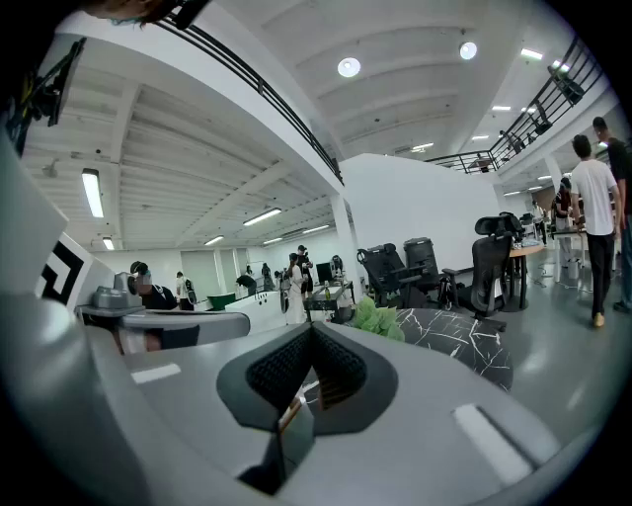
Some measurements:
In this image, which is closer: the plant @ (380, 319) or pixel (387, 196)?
The plant @ (380, 319).
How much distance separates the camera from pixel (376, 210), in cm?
345.1 cm.
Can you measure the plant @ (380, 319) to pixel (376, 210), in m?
3.544 m.
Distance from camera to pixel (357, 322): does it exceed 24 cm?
Yes.
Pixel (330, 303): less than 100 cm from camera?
No.
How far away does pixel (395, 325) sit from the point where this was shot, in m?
0.371 m.
